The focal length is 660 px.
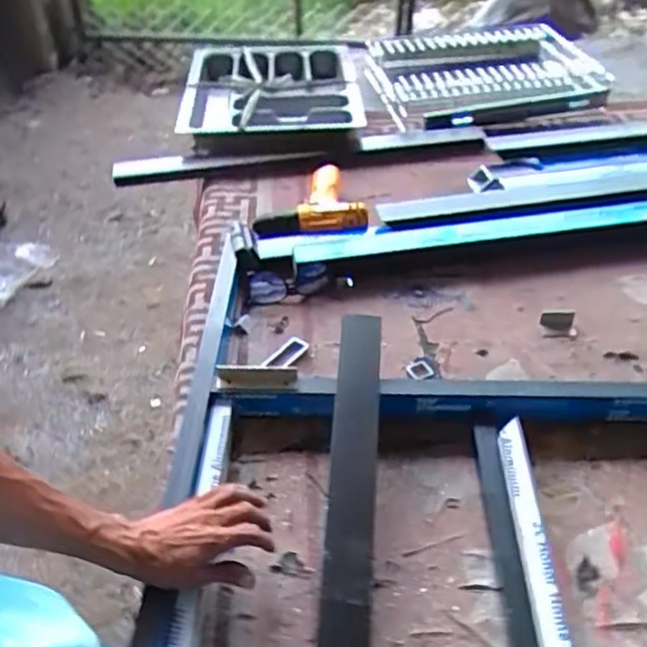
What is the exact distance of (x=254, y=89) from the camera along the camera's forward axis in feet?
4.894

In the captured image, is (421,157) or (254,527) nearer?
(254,527)

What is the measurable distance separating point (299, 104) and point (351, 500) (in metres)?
1.013

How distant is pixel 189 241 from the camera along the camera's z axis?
2.471 meters

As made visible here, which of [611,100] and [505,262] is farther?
[611,100]

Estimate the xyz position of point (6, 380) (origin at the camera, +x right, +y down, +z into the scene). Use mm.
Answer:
(-918, 166, 1919)

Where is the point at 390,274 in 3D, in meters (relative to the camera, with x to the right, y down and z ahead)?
(0.103, -0.076, 1.014)

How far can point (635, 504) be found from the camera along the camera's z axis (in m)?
0.729

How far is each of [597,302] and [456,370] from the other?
257 mm

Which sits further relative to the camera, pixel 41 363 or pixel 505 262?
pixel 41 363

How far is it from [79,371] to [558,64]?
1.489 m

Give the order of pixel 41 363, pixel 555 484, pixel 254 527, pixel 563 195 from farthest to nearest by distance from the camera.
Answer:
pixel 41 363
pixel 563 195
pixel 555 484
pixel 254 527

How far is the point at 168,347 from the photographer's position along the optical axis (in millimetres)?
1950

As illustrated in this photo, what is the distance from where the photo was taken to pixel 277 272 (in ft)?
3.350

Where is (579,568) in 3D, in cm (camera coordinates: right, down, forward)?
(26.3, 25.2, 68.0)

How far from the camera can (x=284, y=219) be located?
111.6cm

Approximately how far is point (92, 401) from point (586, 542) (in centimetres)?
145.4

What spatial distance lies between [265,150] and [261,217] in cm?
23.4

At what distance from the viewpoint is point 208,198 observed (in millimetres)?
1231

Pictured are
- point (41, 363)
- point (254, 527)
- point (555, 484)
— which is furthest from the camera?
point (41, 363)

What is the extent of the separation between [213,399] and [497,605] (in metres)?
0.386

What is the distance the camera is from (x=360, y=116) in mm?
1388

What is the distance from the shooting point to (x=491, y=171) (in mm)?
1261
